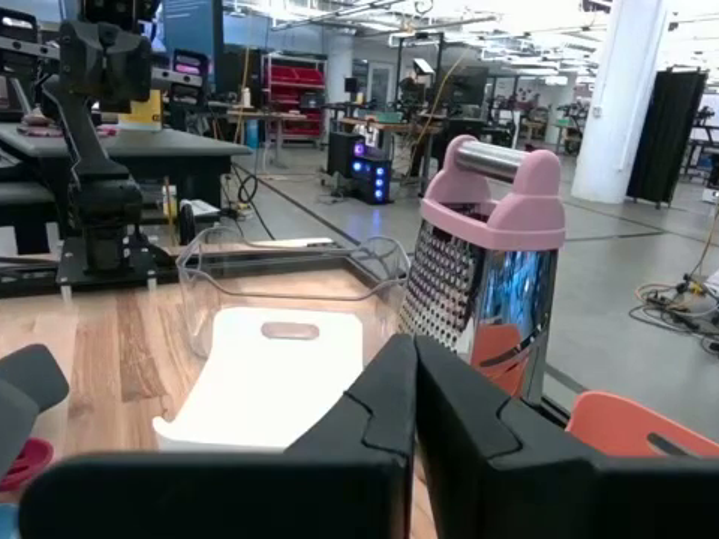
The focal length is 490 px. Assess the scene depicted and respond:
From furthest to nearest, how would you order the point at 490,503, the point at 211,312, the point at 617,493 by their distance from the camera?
1. the point at 211,312
2. the point at 490,503
3. the point at 617,493

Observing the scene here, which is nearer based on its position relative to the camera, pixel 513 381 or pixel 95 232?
pixel 513 381

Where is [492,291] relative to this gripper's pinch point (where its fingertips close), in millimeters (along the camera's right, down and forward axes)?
(87, -3, 252)

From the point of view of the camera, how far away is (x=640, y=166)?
610.4 centimetres

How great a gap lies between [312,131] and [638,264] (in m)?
4.267

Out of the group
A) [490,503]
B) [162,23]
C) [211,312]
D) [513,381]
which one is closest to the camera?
[490,503]

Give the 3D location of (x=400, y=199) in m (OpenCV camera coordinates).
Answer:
(0.484, -0.812, 5.690)

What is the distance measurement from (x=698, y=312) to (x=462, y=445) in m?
3.730

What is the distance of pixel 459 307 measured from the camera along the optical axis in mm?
377

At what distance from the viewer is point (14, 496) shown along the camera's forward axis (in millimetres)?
343

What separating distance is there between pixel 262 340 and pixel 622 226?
5.620 meters

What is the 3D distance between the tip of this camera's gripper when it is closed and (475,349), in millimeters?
277

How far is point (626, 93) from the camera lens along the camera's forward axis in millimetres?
5399

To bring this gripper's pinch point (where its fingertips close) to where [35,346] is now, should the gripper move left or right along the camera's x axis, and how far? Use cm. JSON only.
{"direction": "left", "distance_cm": 30.2}

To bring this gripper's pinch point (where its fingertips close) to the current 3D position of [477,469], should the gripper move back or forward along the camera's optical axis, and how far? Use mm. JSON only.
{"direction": "back", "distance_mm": 49}

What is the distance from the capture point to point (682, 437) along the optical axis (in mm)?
347

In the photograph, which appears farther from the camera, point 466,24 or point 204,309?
point 466,24

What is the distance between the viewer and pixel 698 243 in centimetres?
490.4

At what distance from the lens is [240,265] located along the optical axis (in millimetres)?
788

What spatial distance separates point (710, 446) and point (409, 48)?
20.246 ft

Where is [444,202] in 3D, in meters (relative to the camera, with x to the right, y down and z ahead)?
(0.076, -0.060, 0.437)

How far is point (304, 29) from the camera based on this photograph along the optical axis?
581.6 cm

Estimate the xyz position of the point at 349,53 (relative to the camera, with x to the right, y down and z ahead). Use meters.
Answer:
(-0.114, -2.623, 5.903)

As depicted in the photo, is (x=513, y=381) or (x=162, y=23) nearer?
(x=513, y=381)

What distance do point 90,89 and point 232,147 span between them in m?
0.721

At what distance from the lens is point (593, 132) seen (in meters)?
5.692

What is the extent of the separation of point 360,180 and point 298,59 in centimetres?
164.7
